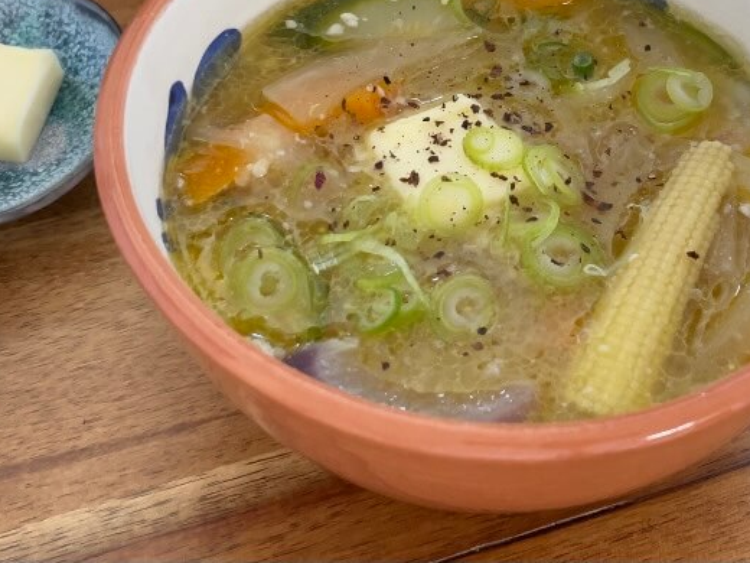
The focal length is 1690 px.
Need depth of the baby corn cob from the camera. Use cm.
Answer:
31.1
